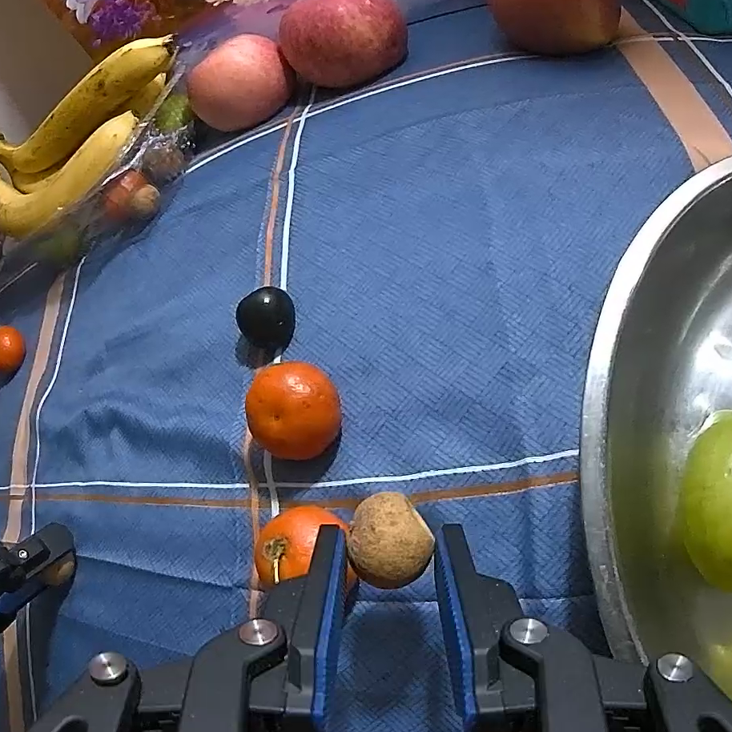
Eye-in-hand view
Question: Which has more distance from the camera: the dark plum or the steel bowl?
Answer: the dark plum

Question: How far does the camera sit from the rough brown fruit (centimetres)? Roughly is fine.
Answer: 12 centimeters

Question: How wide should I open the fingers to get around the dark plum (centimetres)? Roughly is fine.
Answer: 3 centimeters

